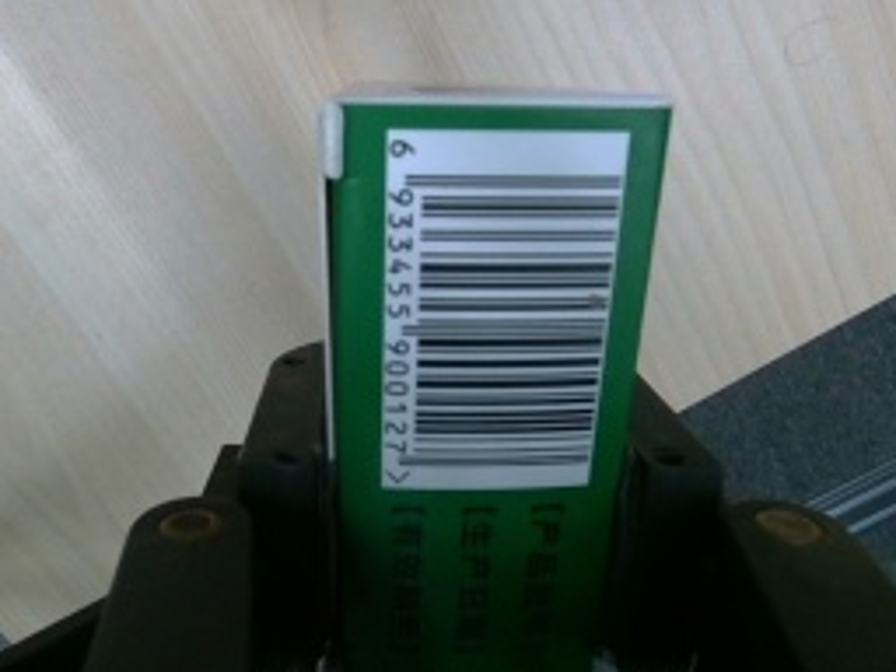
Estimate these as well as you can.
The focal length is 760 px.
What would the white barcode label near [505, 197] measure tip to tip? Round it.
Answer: 3 centimetres
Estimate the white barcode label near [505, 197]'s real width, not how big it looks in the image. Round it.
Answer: 2 centimetres
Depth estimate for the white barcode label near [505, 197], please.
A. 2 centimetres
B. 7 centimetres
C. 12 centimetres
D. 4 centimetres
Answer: B. 7 centimetres
